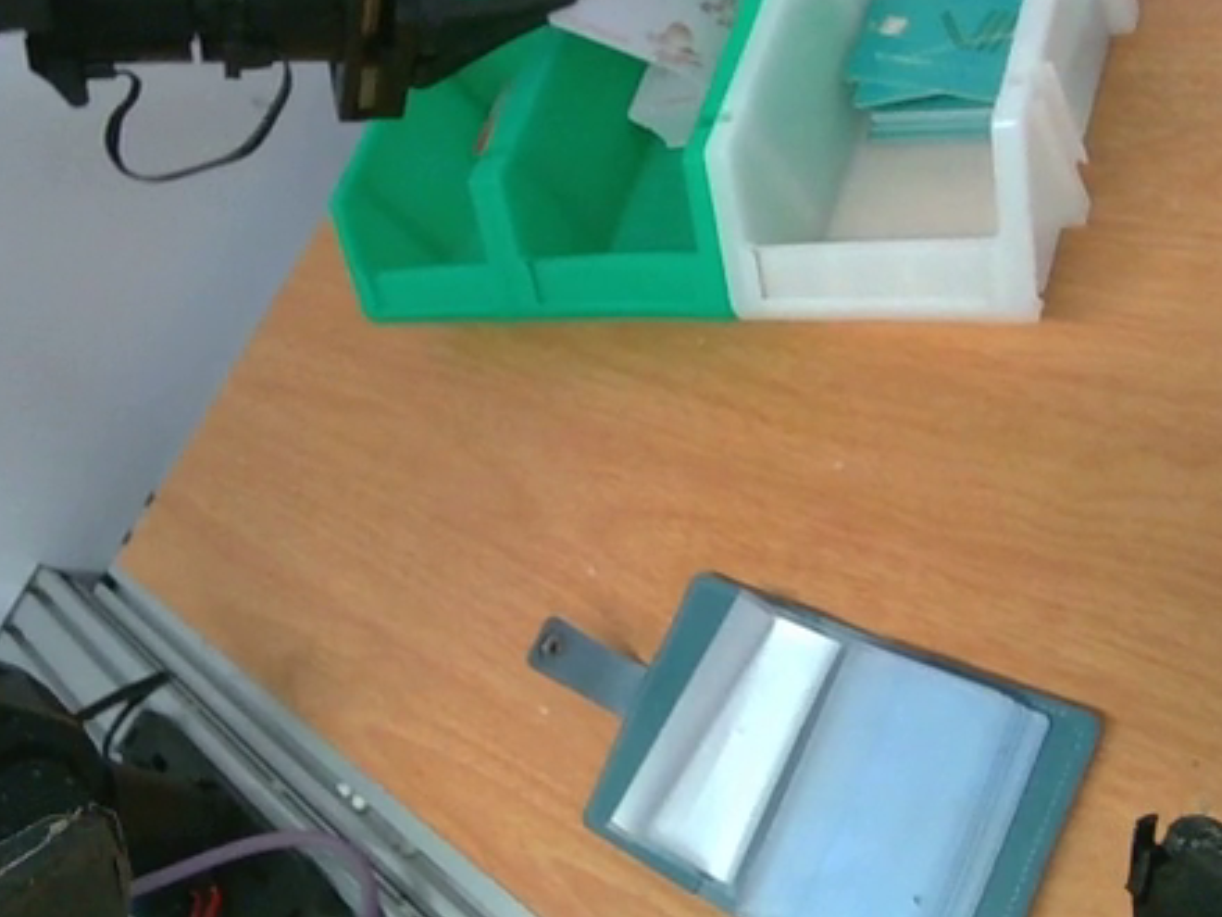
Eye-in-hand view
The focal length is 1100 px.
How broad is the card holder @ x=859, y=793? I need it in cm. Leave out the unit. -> 10.2
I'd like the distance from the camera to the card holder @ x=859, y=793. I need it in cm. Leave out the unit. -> 33.9
